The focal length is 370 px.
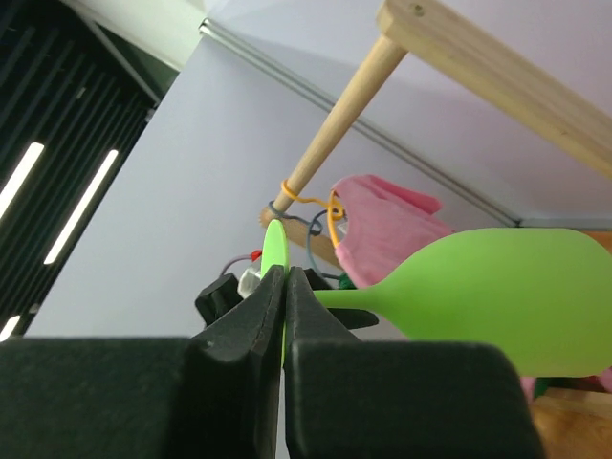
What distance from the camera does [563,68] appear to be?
1.517 feet

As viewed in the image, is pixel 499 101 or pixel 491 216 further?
pixel 491 216

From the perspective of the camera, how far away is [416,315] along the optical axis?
0.17 metres

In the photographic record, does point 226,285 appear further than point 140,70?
No

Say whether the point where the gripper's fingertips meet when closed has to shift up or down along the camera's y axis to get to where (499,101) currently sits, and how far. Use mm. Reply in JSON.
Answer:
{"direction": "up", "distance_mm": 120}

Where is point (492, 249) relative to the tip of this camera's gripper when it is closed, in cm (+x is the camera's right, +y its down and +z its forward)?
(9.6, -0.9, 2.6)

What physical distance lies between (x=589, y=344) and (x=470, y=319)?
0.05 metres

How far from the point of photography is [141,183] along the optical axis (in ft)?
2.95

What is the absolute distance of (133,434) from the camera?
0.03m

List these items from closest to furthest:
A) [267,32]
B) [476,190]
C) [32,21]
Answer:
[267,32] < [476,190] < [32,21]

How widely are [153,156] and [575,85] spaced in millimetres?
832

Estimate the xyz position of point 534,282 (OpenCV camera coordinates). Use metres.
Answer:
(0.102, 0.025, 0.163)

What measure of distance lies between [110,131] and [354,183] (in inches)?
116.26

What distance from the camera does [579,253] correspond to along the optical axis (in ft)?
0.56

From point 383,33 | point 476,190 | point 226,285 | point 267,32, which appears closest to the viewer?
point 383,33

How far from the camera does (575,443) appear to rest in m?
0.56

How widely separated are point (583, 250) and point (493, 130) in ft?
1.89

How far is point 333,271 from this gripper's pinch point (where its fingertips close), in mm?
821

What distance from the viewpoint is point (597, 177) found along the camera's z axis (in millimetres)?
632

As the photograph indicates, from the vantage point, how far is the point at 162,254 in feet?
2.98

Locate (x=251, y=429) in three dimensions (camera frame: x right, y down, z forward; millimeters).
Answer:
(-9, 34, 62)

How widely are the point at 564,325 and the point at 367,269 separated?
0.35m

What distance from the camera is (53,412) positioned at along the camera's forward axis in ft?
0.10

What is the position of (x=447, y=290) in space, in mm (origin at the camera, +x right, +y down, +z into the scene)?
(65, 29, 168)

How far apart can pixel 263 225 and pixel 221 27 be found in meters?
0.51

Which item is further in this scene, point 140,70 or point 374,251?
point 140,70

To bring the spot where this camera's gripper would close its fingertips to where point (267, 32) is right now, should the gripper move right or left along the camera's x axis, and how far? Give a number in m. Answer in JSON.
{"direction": "left", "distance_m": 0.072}
